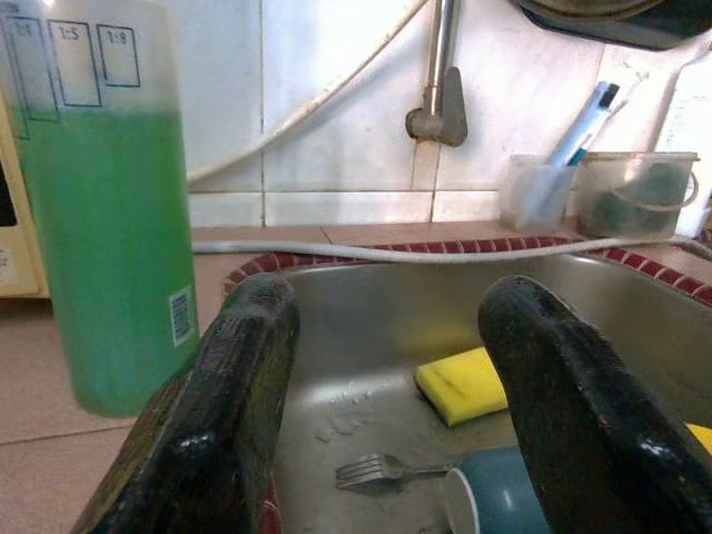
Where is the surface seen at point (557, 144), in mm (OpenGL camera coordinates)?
(210, 129, -477)

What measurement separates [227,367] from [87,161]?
0.129m

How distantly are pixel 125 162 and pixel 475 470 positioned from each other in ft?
0.921

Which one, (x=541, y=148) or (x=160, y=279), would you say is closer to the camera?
(x=160, y=279)

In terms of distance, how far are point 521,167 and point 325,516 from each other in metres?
0.380

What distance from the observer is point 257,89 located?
400 mm

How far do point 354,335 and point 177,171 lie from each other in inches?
10.88

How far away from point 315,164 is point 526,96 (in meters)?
0.247

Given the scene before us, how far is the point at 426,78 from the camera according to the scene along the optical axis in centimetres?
44.5

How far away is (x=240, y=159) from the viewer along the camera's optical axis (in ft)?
1.350

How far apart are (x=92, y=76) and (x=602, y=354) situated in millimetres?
168

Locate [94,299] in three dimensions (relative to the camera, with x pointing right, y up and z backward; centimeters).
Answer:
(-10.5, -1.4, -17.7)

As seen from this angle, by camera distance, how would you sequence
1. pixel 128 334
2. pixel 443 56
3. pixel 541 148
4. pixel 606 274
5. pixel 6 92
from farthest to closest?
pixel 541 148, pixel 606 274, pixel 443 56, pixel 128 334, pixel 6 92

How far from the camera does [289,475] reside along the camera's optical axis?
0.355 m

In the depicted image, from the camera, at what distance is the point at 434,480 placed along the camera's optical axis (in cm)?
37.0

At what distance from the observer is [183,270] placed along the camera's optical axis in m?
0.197

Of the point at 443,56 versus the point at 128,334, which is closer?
the point at 128,334

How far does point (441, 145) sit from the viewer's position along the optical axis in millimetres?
482

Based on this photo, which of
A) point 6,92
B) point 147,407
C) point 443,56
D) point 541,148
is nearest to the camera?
point 147,407

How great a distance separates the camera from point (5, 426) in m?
0.189

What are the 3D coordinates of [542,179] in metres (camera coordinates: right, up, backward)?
(0.190, 0.089, -0.469)

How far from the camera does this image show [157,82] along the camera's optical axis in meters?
0.165

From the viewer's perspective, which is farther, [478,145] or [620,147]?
[620,147]
